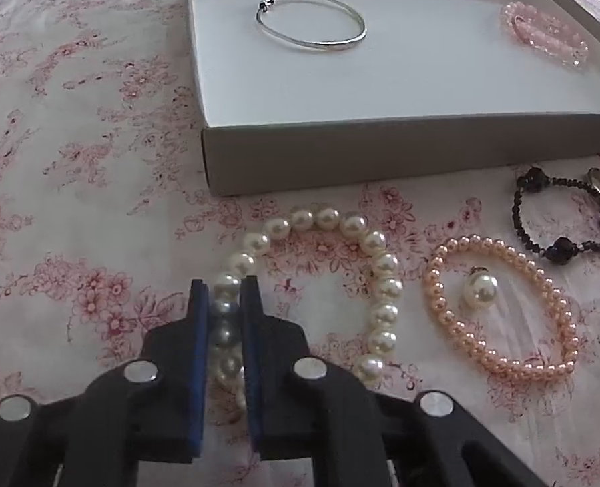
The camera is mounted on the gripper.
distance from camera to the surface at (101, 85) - 185 millimetres.
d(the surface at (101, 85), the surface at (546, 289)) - 231 millimetres.
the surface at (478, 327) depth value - 134 millimetres.
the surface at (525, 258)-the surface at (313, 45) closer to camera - The surface at (525, 258).
